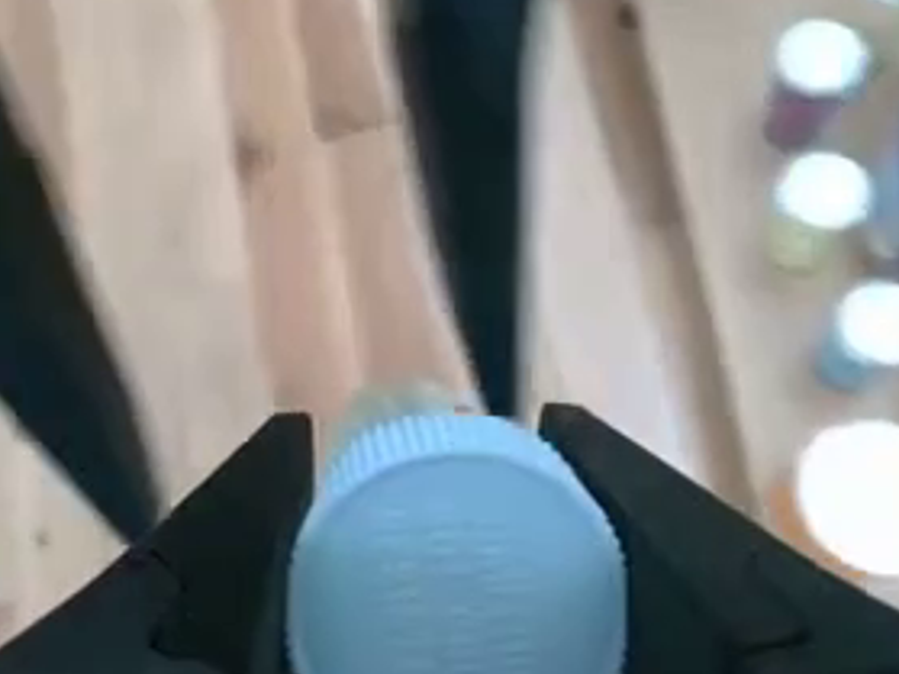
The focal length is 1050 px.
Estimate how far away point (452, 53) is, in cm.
11.6
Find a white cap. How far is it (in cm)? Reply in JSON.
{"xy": [462, 582], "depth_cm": 7.7}
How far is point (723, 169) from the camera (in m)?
0.421
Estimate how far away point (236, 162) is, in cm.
52.9
